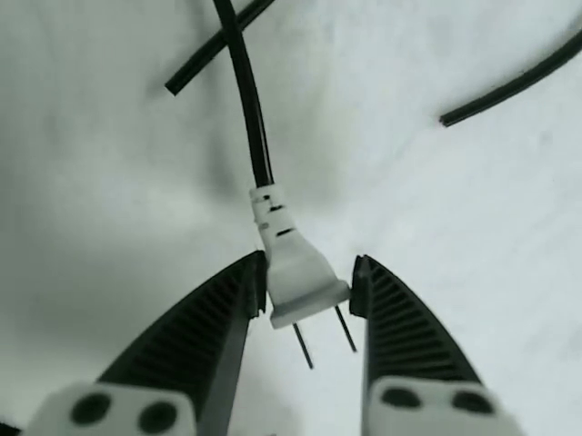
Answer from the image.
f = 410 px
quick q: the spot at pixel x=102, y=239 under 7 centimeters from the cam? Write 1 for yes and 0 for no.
0
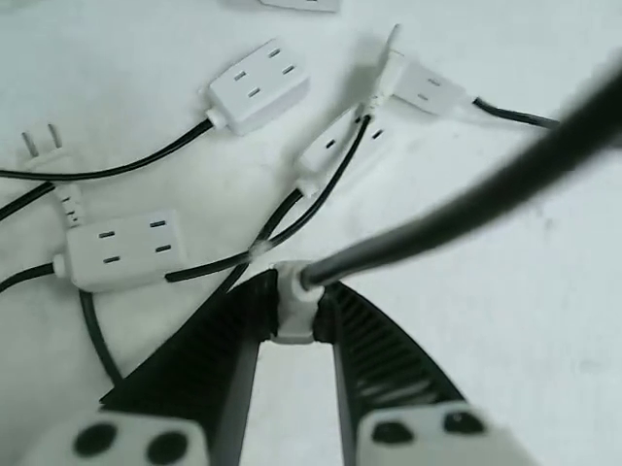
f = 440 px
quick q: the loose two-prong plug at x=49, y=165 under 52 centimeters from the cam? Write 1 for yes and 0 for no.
1
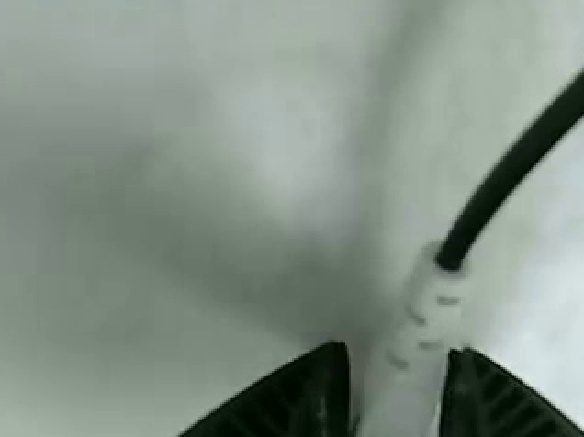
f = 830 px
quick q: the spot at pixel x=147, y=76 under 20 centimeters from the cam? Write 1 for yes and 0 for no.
1
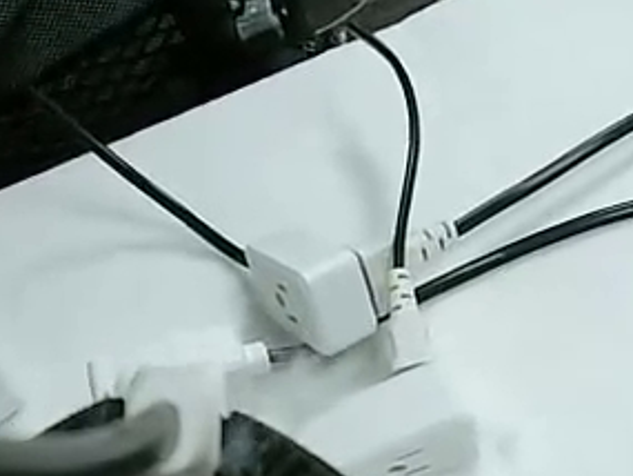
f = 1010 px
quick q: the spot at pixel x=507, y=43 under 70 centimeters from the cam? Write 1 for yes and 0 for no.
1
